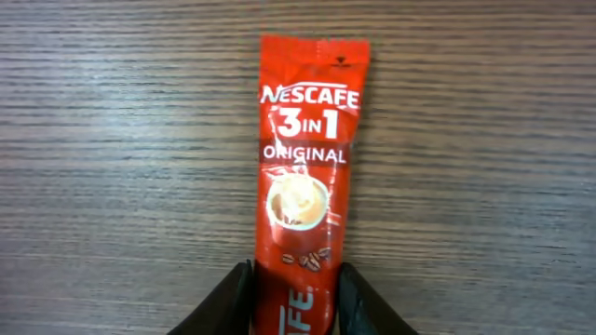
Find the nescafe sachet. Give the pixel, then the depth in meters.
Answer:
(303, 177), 0.086 meters

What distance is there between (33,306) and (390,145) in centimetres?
13.5

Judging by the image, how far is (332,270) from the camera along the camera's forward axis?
0.287 ft

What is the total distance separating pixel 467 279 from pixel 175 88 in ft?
0.378

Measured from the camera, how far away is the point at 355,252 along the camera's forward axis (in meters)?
0.098

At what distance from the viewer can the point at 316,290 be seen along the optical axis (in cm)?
8.6

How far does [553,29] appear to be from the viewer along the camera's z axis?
9.6 centimetres

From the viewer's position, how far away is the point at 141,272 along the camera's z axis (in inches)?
4.04

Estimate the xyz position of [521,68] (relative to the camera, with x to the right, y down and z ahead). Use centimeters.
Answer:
(7.3, -3.2, 9.6)

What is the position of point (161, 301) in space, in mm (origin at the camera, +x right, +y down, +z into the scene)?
(-45, 46, 102)

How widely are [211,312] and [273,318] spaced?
0.030 metres

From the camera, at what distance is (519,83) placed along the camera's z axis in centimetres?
9.6

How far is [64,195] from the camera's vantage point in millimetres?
105

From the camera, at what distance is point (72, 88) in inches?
4.17

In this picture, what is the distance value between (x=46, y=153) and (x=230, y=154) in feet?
0.219
